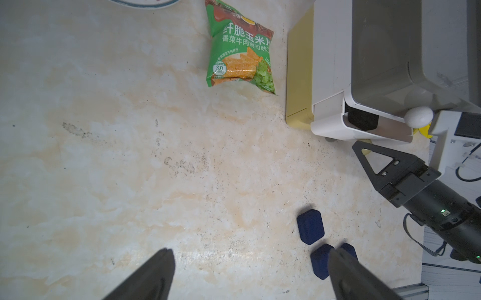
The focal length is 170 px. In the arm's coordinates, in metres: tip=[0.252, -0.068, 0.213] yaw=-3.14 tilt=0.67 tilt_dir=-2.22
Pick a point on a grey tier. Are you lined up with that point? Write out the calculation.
Grey tier: pixel (385, 52)
Spot straight below the gripper: (192, 197)
Error right in the picture ≈ 0.188 m
Error up in the picture ≈ 0.173 m
Picture right, in the arm's axes = (cos(yaw), sin(yaw)) = (cos(-3.14), sin(-3.14)) = (-1.000, -0.002)
Picture up, in the arm's axes = (-sin(yaw), cos(yaw)) = (0.002, -1.000)
Move = error right × picture right + error up × picture up = 0.188 × (-1.000, -0.002) + 0.173 × (0.002, -1.000) = (-0.188, -0.173) m
New position = tip + move = (0.252, -0.068) + (-0.188, -0.173) = (0.064, -0.241) m
Distance to move = √((-0.188)² + (-0.173)²) = 0.255 m
Lined up (within 0.02 m)? 0.255 ≥ 0.02, so no
